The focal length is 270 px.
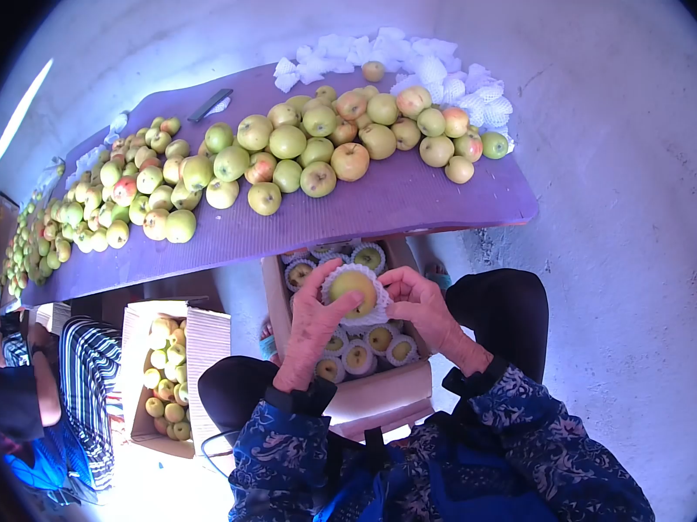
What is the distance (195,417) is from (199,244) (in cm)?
40.4

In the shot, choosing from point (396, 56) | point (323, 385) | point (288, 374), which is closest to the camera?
point (288, 374)

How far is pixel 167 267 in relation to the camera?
44.6 cm

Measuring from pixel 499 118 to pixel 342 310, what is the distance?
0.547 meters

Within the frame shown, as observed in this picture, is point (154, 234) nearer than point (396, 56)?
Yes

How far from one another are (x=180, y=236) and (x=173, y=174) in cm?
17.1

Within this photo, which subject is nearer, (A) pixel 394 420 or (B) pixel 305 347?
(B) pixel 305 347

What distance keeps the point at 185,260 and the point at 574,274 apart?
76.0cm

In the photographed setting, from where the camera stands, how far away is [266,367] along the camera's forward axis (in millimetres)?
395

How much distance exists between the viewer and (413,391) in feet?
1.754

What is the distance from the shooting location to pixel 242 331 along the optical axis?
81.7 centimetres

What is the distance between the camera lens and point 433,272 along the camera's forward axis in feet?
2.823

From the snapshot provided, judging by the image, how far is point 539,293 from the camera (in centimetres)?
35.1

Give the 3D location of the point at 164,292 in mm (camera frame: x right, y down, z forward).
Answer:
(-758, 120, 903)

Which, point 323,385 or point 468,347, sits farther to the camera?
point 323,385

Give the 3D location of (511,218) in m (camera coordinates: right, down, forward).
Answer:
(0.321, -0.088, 0.458)

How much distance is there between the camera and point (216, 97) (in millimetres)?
651

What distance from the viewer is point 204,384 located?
0.330 m

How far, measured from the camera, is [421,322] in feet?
0.990

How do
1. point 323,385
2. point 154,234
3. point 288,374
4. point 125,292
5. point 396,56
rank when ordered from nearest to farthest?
1. point 288,374
2. point 323,385
3. point 154,234
4. point 396,56
5. point 125,292

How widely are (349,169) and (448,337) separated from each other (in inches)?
12.76

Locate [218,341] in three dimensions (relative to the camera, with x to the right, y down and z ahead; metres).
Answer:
(-0.346, 0.205, 0.623)

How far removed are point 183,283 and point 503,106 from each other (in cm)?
119.6
